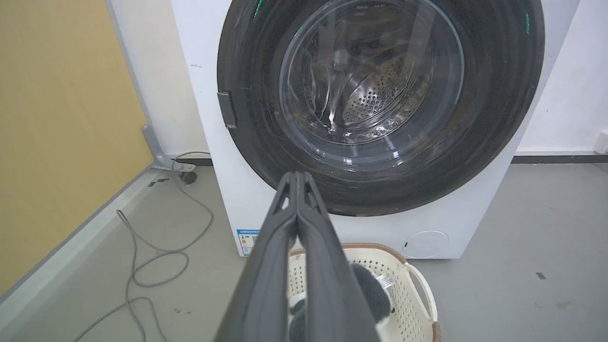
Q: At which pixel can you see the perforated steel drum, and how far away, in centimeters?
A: [375, 97], 44.7cm
